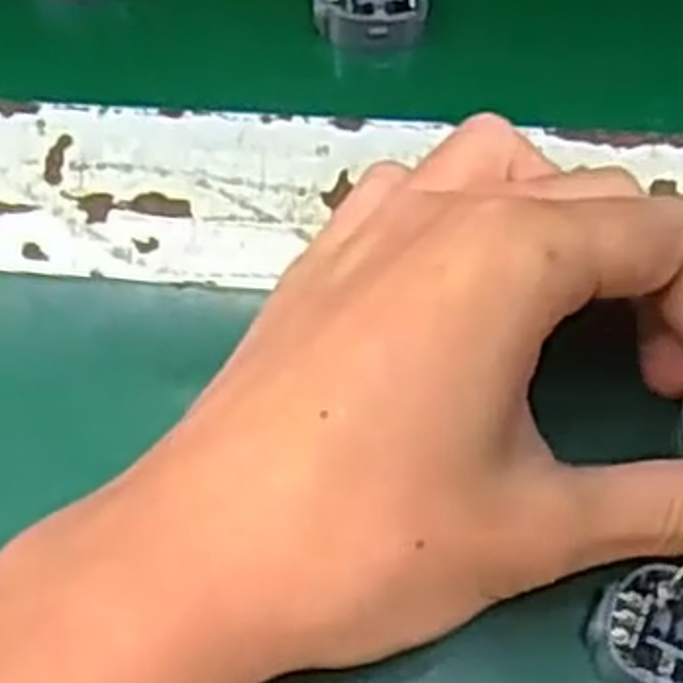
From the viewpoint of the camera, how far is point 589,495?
0.23 meters

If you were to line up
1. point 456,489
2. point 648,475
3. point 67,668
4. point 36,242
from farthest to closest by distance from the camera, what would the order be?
1. point 36,242
2. point 648,475
3. point 456,489
4. point 67,668

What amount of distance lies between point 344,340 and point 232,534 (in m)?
0.04

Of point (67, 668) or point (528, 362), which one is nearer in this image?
point (67, 668)

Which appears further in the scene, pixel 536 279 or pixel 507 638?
pixel 507 638

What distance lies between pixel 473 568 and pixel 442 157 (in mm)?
94

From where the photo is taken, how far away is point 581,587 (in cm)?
25.1

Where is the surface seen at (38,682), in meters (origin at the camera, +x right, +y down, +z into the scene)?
(-0.047, 0.053, 0.196)

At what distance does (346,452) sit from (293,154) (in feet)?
0.37

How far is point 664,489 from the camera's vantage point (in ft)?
0.79

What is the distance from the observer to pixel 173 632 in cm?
20.0

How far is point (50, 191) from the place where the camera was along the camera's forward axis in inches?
11.66

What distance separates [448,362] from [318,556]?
4.0 cm

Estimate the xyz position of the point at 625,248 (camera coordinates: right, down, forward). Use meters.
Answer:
(0.053, -0.017, 0.234)

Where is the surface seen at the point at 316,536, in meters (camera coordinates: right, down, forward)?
(-0.004, 0.032, 0.207)

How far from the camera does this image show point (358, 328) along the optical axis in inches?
8.59

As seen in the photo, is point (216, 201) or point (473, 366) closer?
point (473, 366)

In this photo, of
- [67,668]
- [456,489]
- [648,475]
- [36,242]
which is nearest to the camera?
[67,668]

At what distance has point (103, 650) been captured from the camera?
19.8cm

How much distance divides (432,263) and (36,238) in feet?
0.36

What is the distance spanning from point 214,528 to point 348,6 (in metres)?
0.17

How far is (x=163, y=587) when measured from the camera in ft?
0.67

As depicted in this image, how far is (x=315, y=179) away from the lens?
0.30 metres
